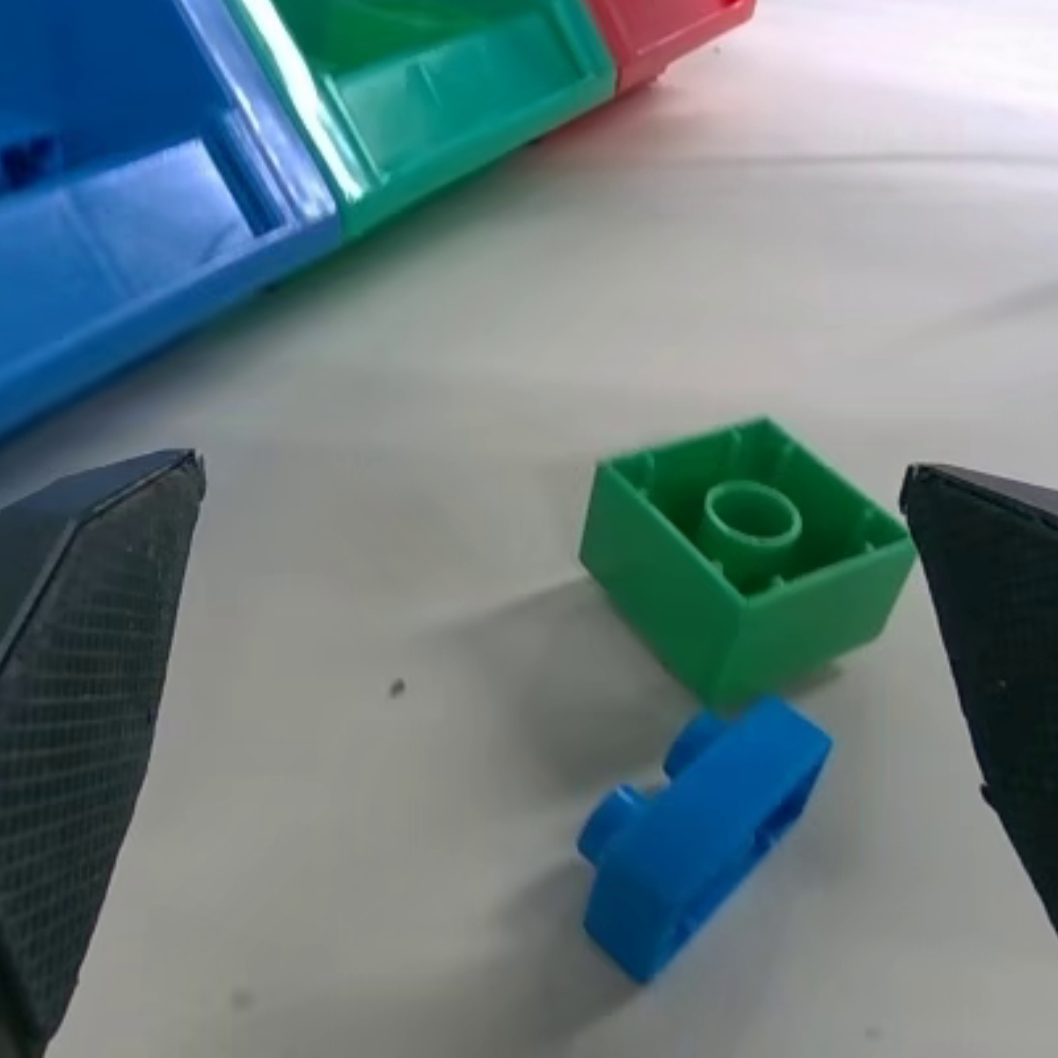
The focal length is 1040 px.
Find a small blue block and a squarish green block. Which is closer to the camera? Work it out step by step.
Small blue block: at (708, 837), depth: about 11.2 cm
Squarish green block: at (745, 555), depth: about 14.7 cm
Depths: 11.2 < 14.7
Answer: small blue block
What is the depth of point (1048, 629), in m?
0.079
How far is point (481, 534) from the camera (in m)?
0.174
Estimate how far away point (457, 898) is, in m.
0.121
